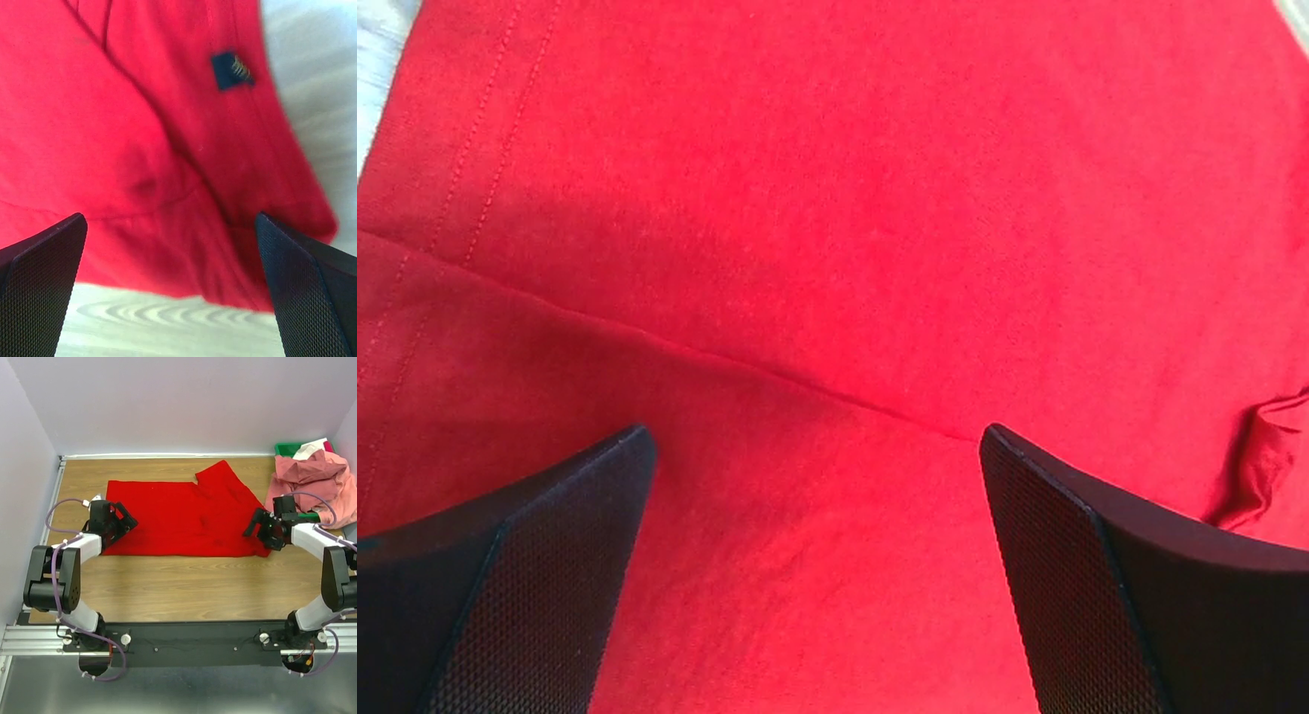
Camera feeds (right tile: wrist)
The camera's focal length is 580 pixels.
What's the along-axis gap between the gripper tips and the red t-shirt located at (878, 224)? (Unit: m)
0.065m ahead.
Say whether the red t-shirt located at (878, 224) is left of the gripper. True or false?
false
